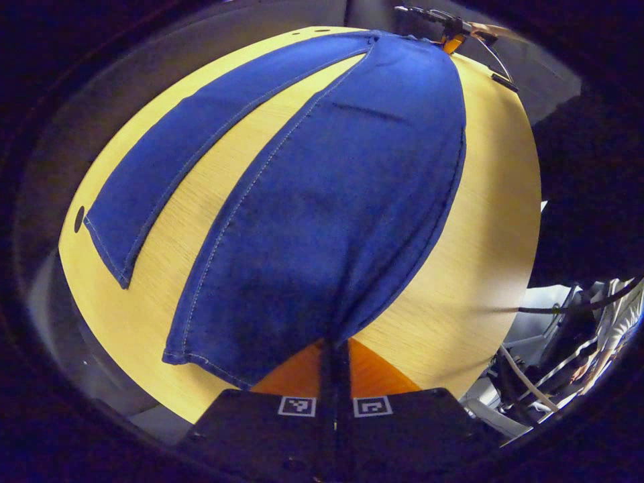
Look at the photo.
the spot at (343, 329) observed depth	137 millimeters
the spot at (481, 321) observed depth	139 millimeters
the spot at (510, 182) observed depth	169 millimeters
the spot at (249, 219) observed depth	167 millimeters
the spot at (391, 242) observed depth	156 millimeters
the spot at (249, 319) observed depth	145 millimeters
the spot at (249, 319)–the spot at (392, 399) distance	120 millimeters
